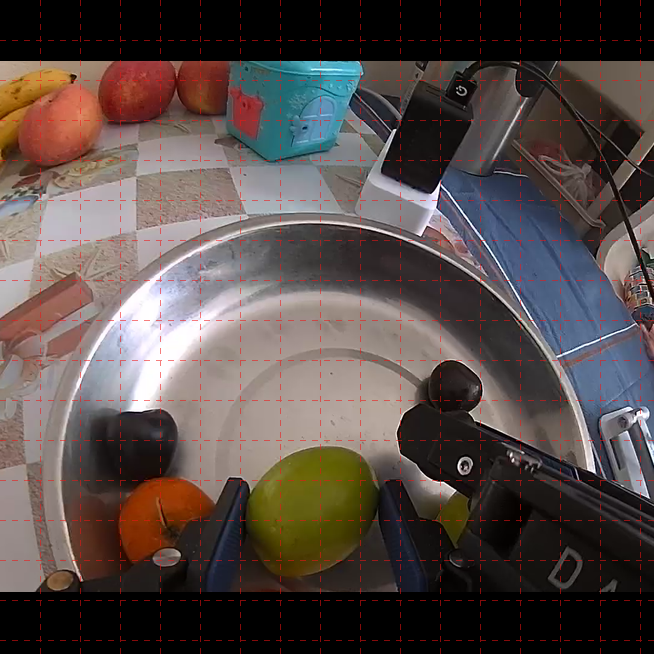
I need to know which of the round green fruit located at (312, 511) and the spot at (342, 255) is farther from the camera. The spot at (342, 255), it's more distant.
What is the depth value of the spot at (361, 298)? Its depth is about 0.196 metres.
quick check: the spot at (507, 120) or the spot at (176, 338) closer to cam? The spot at (176, 338), it seems.
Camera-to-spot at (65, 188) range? Looks like 0.204 metres.
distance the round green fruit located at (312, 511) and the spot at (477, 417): 0.115 metres or so.
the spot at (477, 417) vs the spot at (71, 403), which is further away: It's the spot at (477, 417).
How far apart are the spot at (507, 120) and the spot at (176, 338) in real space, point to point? Just about 0.363 metres.
